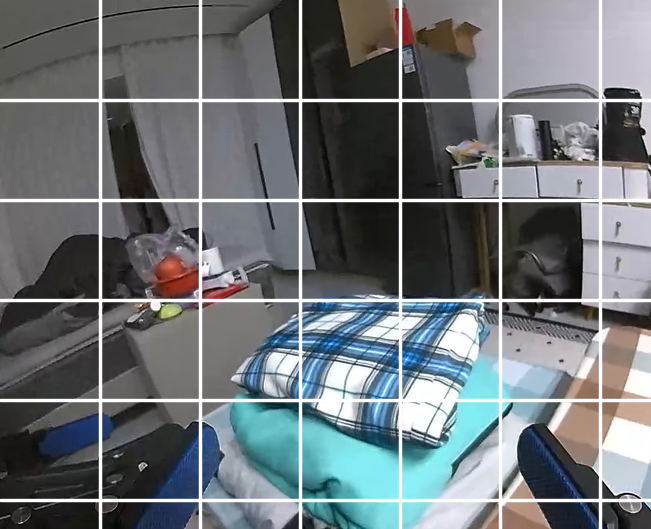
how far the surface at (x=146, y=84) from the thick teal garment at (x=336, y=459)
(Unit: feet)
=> about 10.3 feet
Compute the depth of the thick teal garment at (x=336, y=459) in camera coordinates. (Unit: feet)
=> about 0.9 feet
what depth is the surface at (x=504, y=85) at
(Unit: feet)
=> about 5.2 feet
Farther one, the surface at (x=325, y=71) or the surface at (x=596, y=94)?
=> the surface at (x=325, y=71)
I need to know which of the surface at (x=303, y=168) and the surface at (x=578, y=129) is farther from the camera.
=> the surface at (x=303, y=168)
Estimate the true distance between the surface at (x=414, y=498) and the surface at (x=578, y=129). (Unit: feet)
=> about 5.0 feet
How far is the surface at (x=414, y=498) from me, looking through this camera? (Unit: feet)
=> about 0.8 feet
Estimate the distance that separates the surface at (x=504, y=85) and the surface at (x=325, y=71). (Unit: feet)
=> about 3.6 feet
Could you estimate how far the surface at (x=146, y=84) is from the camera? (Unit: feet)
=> about 8.0 feet
